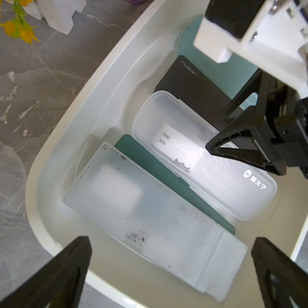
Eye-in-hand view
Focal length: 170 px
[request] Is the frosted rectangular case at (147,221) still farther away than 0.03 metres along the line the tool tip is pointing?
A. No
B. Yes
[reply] B
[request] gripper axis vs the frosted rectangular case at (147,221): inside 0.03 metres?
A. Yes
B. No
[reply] B
